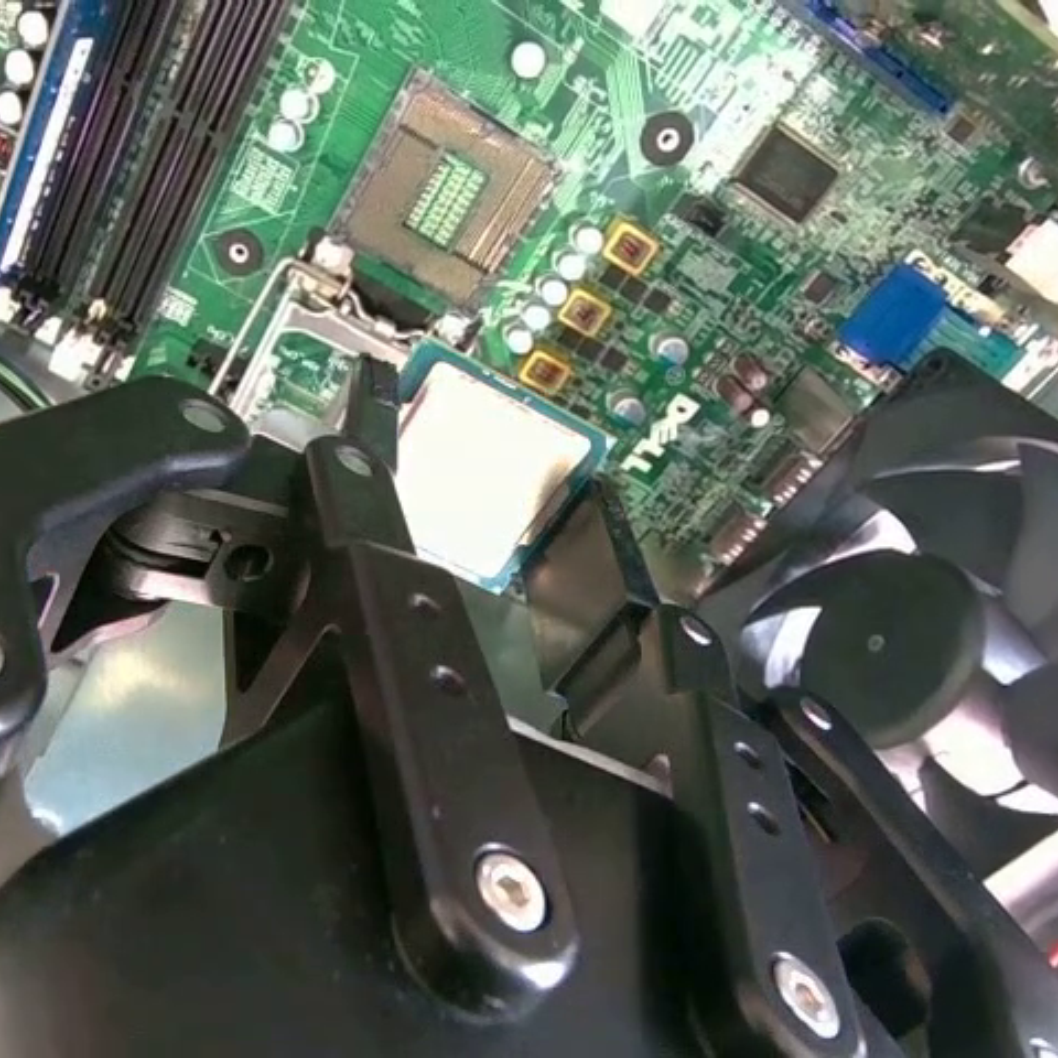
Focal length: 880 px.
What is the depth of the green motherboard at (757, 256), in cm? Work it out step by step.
True size ≈ 18.6 cm
Edge pixels: (257, 80), (1028, 352)
Size in pixels = √((1028 - 257)² + (352 - 80)²) = 818 px
Distance = focal length × true size / size in pixels = 880 × 18.6 / 818 = 20.0 cm
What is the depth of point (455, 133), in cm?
20.1
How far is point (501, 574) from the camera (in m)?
0.16
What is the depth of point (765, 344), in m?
0.23
